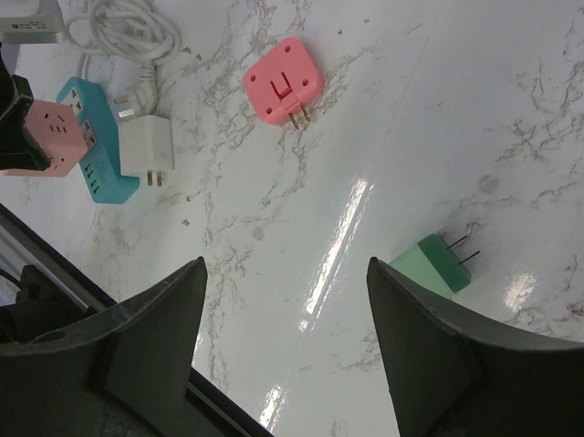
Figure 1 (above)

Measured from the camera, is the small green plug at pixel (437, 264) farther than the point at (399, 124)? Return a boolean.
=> false
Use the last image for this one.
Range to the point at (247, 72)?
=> approximately 32.0 centimeters
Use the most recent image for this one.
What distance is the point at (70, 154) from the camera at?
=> approximately 36.2 centimeters
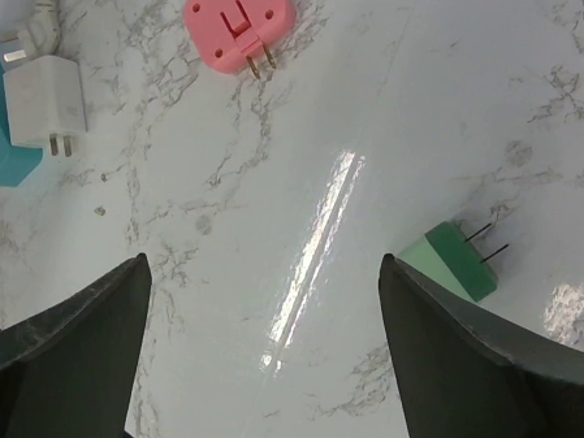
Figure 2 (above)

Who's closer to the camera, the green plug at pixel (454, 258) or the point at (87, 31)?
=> the green plug at pixel (454, 258)
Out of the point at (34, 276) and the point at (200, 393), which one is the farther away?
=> the point at (34, 276)
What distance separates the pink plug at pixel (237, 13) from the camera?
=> approximately 30.7 centimeters
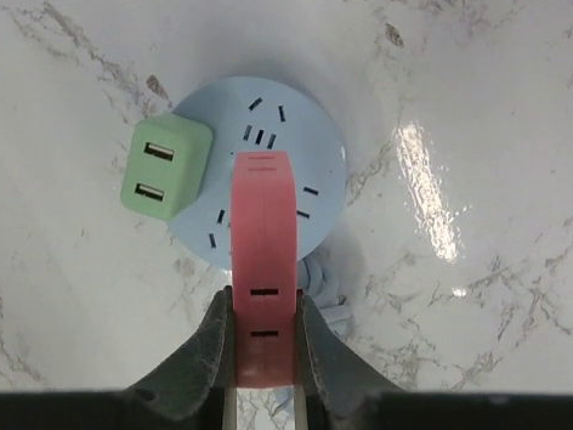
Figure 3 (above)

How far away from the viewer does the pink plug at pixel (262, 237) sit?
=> approximately 11.8 centimeters
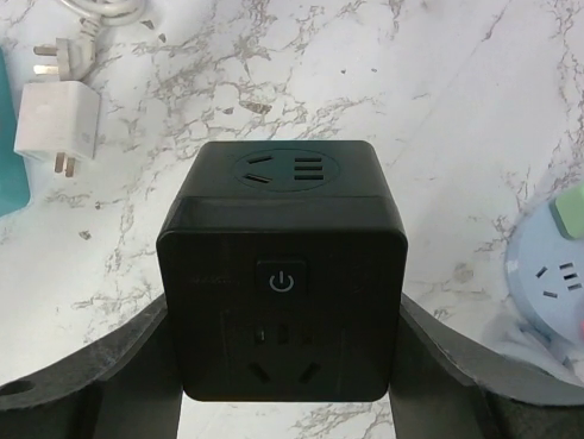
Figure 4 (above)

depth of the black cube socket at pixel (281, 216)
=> approximately 10.9 centimeters
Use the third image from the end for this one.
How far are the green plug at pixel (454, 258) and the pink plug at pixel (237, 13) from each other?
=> approximately 19.2 centimeters
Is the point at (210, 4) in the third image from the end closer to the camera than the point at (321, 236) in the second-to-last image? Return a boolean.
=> false
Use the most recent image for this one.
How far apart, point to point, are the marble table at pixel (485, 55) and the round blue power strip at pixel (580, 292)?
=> approximately 17.6 centimeters
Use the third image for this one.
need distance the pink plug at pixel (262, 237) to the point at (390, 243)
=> approximately 16.8 centimeters
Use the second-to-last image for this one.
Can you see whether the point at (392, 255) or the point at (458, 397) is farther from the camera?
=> the point at (392, 255)
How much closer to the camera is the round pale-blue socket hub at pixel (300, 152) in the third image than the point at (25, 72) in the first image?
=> 29.7 centimeters
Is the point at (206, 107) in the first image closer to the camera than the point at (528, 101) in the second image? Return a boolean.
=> false
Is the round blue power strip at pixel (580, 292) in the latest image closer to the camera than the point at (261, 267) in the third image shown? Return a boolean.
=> false
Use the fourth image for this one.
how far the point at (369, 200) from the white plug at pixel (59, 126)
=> approximately 31.5 centimeters
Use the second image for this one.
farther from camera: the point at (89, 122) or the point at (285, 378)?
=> the point at (89, 122)
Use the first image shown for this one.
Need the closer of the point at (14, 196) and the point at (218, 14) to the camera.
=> the point at (218, 14)
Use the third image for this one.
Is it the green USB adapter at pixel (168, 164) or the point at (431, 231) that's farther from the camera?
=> the point at (431, 231)
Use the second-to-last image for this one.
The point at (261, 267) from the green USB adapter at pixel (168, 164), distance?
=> approximately 9.5 centimeters
